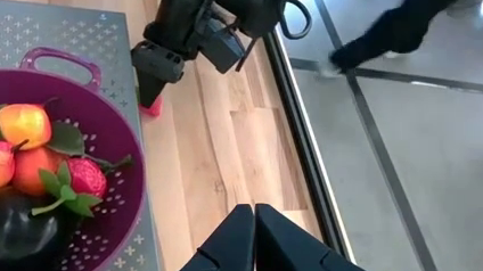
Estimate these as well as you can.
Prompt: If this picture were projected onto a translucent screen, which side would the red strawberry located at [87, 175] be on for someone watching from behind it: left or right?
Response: right

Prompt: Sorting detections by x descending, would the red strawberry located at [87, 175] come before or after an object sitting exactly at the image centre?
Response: after

